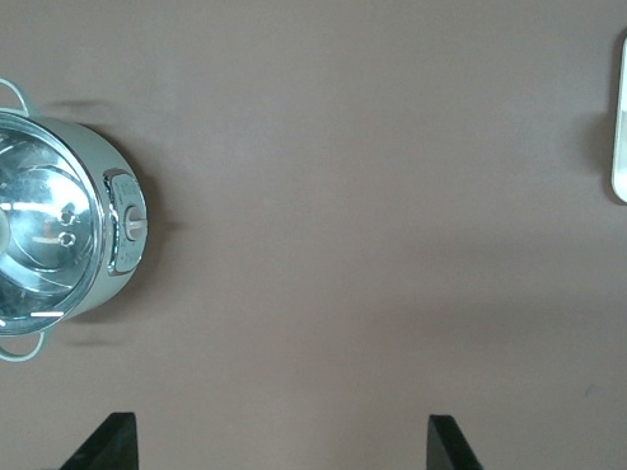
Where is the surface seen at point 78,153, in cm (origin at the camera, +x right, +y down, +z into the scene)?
(-24.9, -8.7, 52.3)

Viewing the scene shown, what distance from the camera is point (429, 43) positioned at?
2.013 feet

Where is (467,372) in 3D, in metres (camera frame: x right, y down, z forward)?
(0.207, 0.186, 0.654)

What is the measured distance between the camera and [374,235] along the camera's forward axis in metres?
0.641

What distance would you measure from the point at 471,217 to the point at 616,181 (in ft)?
0.589

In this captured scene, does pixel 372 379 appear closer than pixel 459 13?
No

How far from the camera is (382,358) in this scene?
65.7 centimetres

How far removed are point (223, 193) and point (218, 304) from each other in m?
0.148

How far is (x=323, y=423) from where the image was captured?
670 mm

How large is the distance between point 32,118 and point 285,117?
0.931 feet

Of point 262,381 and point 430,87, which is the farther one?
point 262,381

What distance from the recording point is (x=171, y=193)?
2.122 ft

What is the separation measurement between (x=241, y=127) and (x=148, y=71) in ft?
0.449

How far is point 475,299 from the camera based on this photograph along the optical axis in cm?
64.3

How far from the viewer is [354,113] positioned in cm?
62.6

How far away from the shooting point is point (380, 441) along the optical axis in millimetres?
669
